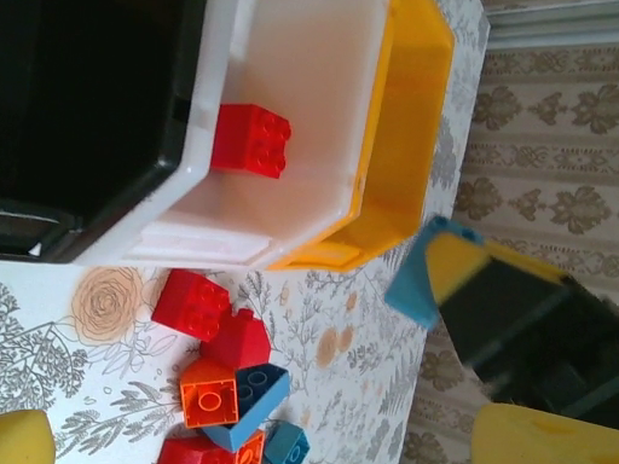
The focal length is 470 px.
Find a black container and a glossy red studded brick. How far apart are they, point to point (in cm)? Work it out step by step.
Black container: pixel (27, 86), depth ≈ 17.4 cm
Glossy red studded brick: pixel (253, 134), depth ≈ 22.6 cm
Difference across the image ≈ 8.5 cm
Depth difference = 22.6 − 17.4 = 5.2 cm
Distance = √(difference across the image² + depth difference²) = √(8.5² + 5.2²) = 10.0 cm
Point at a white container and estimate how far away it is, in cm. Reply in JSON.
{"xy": [306, 32], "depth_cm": 24.9}
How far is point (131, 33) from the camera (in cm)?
14.6
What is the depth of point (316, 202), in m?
0.240
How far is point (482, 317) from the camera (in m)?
0.224
